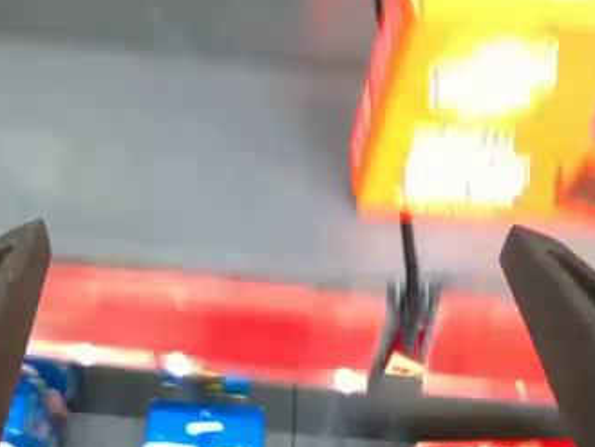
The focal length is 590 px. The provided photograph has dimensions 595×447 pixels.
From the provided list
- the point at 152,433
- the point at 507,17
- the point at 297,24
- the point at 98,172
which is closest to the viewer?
the point at 507,17

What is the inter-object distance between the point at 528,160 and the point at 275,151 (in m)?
0.108

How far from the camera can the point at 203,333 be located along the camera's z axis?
0.239 meters

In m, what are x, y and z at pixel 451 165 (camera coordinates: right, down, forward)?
(0.059, -0.022, 0.241)

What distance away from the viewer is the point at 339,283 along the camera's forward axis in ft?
0.777

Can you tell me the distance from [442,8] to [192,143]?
0.426 feet

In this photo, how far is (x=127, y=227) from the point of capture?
242 millimetres

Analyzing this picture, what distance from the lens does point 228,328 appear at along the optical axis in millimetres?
237

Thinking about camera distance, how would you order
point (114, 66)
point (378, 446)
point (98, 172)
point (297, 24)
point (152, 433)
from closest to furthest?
point (98, 172)
point (114, 66)
point (297, 24)
point (152, 433)
point (378, 446)

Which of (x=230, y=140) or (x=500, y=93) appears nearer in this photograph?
(x=500, y=93)

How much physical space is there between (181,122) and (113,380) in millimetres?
420

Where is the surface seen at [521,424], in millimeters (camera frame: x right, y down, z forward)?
(237, 215, 642)

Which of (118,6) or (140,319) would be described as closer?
(140,319)

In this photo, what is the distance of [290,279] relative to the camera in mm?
236

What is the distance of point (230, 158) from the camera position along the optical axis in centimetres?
27.4

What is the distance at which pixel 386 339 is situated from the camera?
244 mm

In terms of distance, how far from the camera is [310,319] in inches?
9.26

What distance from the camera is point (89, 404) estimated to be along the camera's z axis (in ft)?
1.955

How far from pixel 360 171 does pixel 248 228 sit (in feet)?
0.171

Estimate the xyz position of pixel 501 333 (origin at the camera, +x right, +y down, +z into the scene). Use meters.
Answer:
(0.080, 0.044, 0.240)

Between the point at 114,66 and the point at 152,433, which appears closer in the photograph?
the point at 114,66

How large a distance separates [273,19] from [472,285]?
0.198 metres
